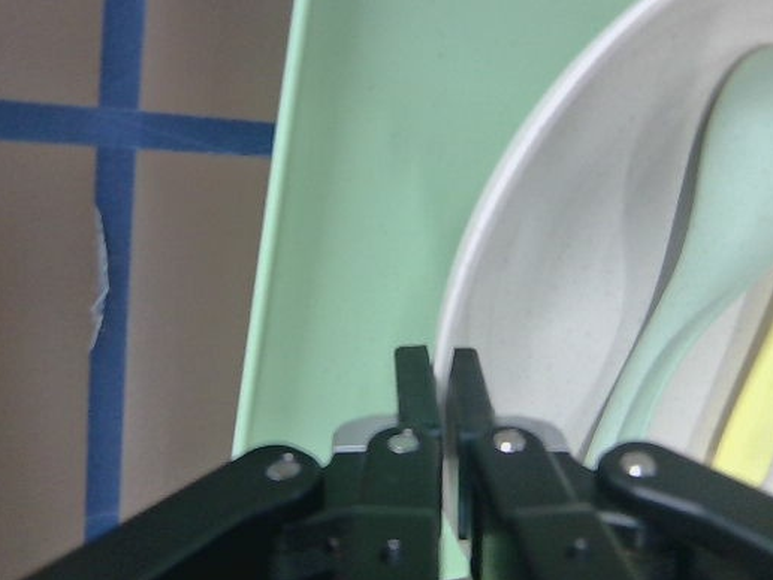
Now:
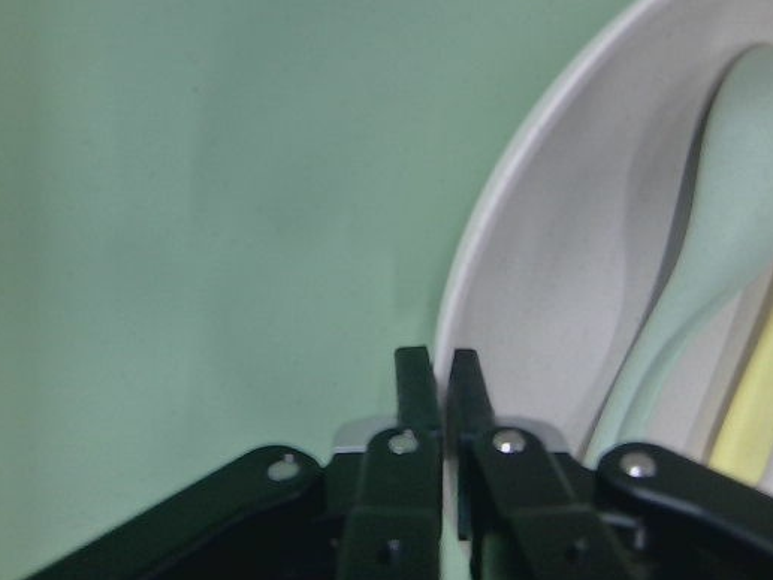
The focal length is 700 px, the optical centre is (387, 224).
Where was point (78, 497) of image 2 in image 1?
[328, 342]
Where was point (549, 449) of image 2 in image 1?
on the gripper
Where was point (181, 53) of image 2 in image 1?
[429, 26]
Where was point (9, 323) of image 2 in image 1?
[304, 209]
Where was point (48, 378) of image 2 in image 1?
[322, 251]
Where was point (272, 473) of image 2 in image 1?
on the gripper
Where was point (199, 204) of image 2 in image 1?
[428, 132]
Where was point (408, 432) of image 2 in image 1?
on the gripper
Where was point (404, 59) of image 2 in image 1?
[565, 36]
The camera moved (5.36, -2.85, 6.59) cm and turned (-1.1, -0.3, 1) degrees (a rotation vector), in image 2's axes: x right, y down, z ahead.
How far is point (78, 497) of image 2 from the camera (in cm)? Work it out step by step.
In image 1: (328, 342)
Lens distortion: small
With the camera's turn undone = (328, 342) rotated by (1.1, 0.3, -1) degrees = (334, 329)
Disparity in x = 334 - 78 = 256 px
Pixels from centre = 334 - 387 = -53 px
Depth = (focal length * move right - pixels from centre * move ahead) / disparity = (700 * 5.36 - (-53) * 6.59) / 256 = (3752 - (-349.27)) / 256 = 4101.27 / 256 = 16.0 cm
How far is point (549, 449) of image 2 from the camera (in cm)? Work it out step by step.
In image 1: it moves with the camera, so can't triangulate
Estimated depth ≈ 11.1 cm
